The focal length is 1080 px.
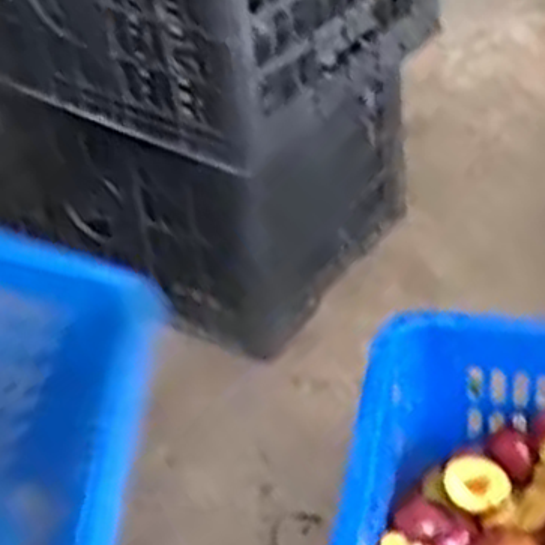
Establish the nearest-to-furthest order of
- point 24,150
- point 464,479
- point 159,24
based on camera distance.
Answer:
point 464,479 → point 159,24 → point 24,150

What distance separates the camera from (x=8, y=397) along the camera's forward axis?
99.2cm

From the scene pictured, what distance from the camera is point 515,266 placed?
1395 millimetres

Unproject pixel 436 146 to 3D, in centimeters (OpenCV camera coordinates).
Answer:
(22.9, -17.7, 152.6)

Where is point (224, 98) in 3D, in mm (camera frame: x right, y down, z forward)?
(-49, -178, 1097)

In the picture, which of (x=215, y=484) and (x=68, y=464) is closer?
(x=68, y=464)

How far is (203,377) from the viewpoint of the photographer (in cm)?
121.7

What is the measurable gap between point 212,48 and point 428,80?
25.83 inches

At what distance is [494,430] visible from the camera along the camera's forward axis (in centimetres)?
85.9

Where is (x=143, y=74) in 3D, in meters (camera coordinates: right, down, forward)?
(-0.135, -0.208, 1.120)

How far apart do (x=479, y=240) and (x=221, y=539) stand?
21.09 inches

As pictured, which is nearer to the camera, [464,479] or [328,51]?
[464,479]

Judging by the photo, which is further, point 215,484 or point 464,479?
point 215,484

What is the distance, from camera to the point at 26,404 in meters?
0.996

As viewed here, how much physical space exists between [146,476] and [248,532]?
0.134 m

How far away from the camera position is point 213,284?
1.376m

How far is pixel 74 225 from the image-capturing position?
1340 mm

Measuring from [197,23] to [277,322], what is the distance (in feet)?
1.560

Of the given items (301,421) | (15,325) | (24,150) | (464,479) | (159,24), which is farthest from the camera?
(24,150)

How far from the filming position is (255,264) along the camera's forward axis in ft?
4.475

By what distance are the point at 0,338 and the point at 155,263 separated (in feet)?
1.340

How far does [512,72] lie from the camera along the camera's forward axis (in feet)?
5.882

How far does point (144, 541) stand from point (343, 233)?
451 millimetres
